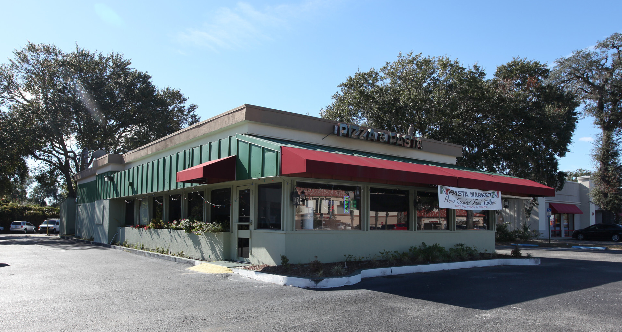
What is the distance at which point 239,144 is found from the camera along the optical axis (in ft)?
39.3

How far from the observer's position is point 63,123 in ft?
117

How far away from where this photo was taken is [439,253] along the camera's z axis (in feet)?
43.7

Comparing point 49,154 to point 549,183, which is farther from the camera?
point 49,154

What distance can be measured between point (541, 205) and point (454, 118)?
659 inches

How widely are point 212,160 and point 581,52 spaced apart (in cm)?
3643

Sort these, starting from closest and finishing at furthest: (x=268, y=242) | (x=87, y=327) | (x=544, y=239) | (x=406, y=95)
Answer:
(x=87, y=327) < (x=268, y=242) < (x=406, y=95) < (x=544, y=239)

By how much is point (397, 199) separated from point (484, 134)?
15034 mm

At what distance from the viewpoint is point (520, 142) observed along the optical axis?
2565 centimetres

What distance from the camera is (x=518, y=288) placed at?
9.37 meters

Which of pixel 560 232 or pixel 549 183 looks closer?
pixel 549 183

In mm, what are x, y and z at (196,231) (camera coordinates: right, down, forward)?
(-3911, 2222, 13901)

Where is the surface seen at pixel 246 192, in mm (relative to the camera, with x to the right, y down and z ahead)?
(-2022, 840, 12832)

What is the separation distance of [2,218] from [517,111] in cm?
5312

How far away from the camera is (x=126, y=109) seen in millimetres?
39195

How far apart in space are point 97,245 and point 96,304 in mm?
17081

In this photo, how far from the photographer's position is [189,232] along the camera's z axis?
14611 millimetres

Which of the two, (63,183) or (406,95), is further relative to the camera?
(63,183)

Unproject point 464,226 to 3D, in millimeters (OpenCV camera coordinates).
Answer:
(6061, 2373, 16113)

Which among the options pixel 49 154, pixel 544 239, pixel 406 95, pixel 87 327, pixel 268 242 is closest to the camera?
pixel 87 327

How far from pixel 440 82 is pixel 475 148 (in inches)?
211

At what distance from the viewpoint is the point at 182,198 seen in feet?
54.3

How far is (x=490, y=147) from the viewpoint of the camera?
2726 cm
